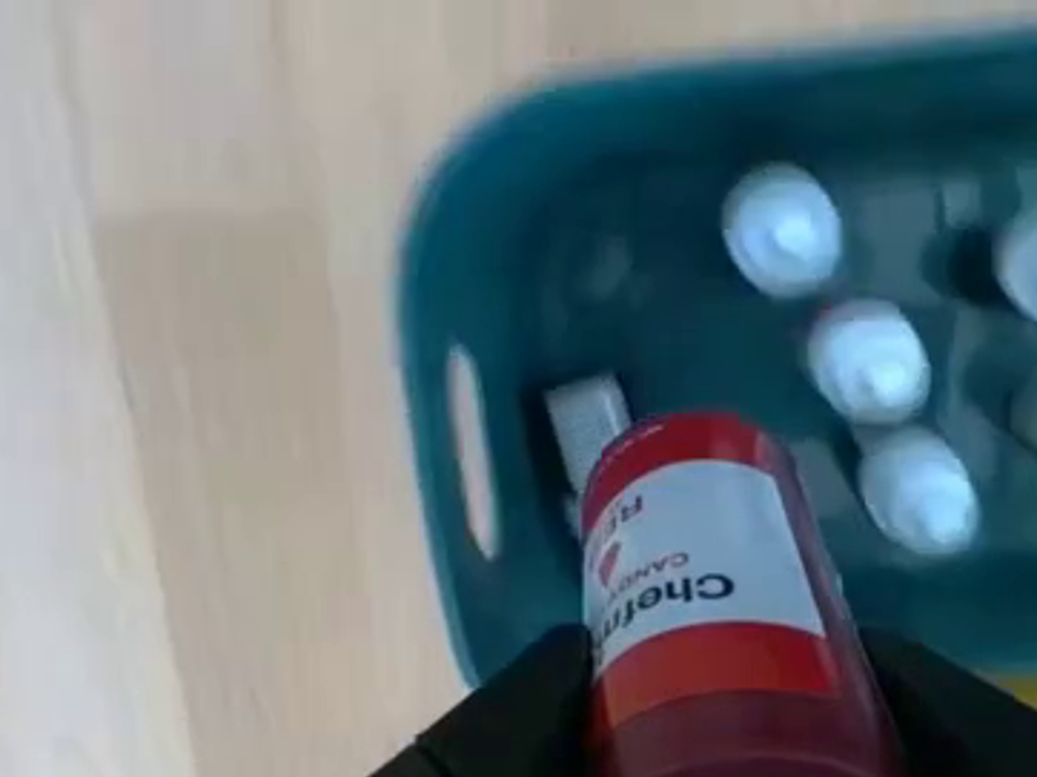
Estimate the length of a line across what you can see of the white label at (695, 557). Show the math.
Physical size ~ 2.4 cm
Endpoints: (587, 576), (796, 541)
Size in the image = sqrt((796 - 587)**2 + (576 - 541)**2) = 212 px
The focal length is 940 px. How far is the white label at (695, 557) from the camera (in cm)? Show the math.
Depth = focal length * physical size / size in the image = 940 * 2.4 / 212 = 10.6 cm
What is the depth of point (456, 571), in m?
0.14
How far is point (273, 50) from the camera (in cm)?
17.4
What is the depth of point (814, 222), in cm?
14.1
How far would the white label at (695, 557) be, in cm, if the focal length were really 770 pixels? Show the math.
Depth = focal length * physical size / size in the image = 770 * 2.4 / 212 = 8.7 cm
